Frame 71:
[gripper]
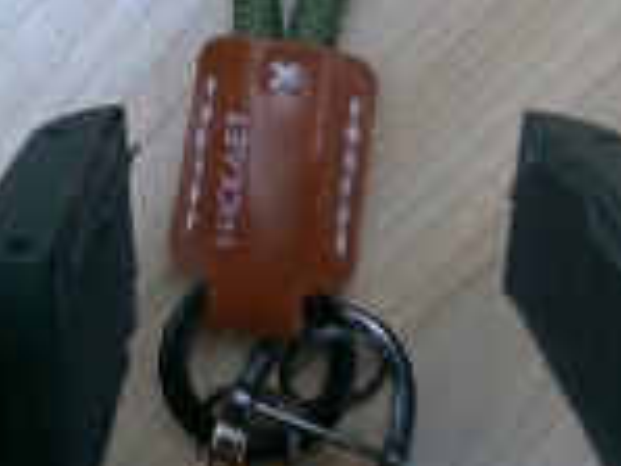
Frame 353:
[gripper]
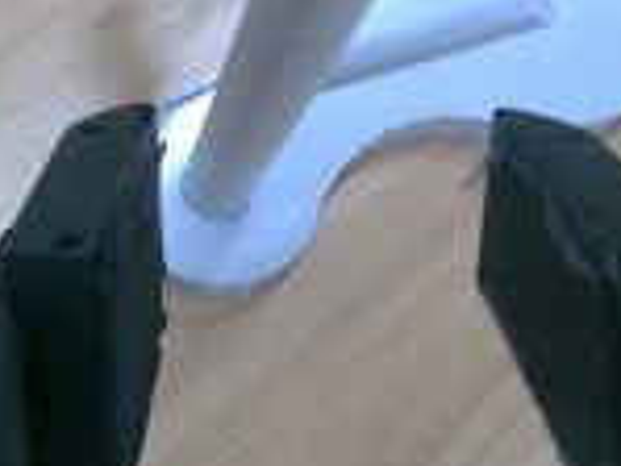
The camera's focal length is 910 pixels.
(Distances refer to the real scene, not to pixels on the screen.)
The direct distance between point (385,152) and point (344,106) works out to 2 centimeters.
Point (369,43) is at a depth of 28 centimeters.
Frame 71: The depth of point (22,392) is 8 centimeters.
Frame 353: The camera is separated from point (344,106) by 27 centimeters.
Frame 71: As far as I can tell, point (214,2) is 13 centimeters from the camera.
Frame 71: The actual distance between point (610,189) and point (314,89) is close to 4 centimeters.
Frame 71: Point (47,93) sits 13 centimeters from the camera.
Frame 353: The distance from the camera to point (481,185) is 29 centimeters.
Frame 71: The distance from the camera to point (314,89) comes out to 12 centimeters.
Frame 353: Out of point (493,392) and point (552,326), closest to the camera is point (552,326).
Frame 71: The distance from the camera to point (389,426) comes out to 13 centimeters.
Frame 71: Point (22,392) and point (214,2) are 7 centimeters apart.
